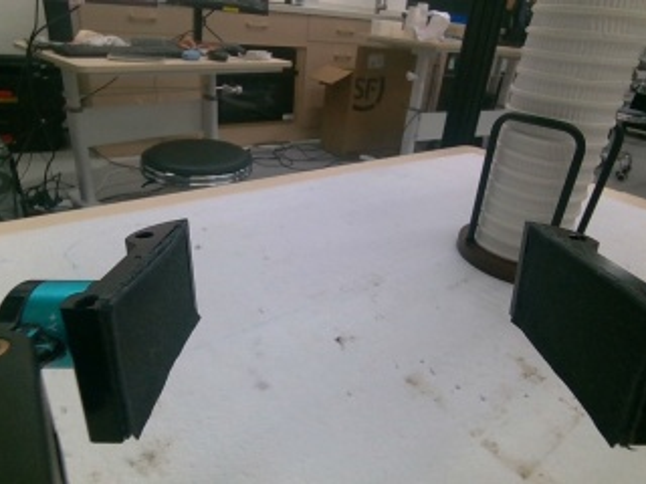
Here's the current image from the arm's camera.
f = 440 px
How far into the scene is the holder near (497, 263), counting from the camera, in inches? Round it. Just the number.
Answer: 14
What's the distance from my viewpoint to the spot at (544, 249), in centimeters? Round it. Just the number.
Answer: 10
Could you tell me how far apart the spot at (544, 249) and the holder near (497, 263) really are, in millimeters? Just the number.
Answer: 284
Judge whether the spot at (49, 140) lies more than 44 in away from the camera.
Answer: yes
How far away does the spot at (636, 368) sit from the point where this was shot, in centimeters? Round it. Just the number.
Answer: 7
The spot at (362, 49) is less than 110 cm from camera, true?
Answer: no
